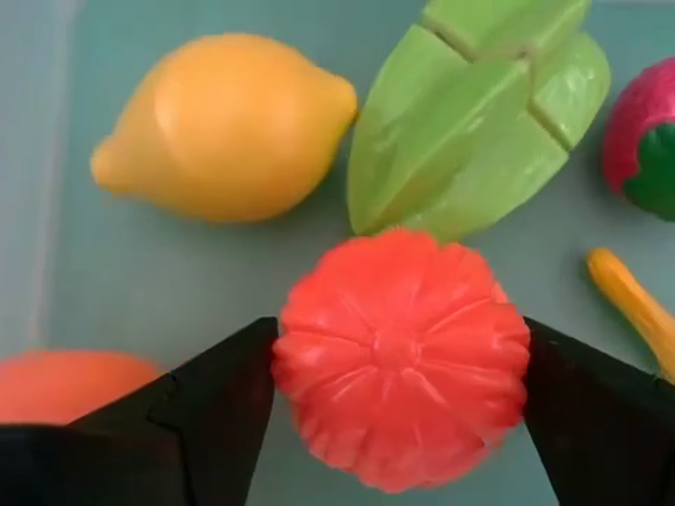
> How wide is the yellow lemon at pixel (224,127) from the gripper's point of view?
1.8 inches.
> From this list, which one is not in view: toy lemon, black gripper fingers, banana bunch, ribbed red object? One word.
Bananas
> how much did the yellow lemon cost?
Can't tell the lemon's price from the photo.
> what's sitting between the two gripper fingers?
A red-orange ribbed toy, round and pumpkin-like, is between the fingers.
